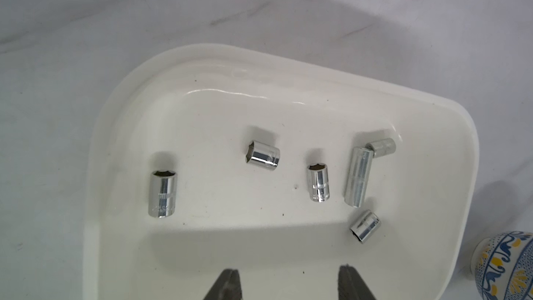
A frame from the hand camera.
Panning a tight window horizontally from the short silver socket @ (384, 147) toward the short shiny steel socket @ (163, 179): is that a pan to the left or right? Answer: left
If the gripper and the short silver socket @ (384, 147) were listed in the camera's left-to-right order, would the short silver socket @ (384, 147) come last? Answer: yes
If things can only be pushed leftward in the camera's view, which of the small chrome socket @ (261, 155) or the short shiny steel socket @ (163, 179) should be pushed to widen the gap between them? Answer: the short shiny steel socket
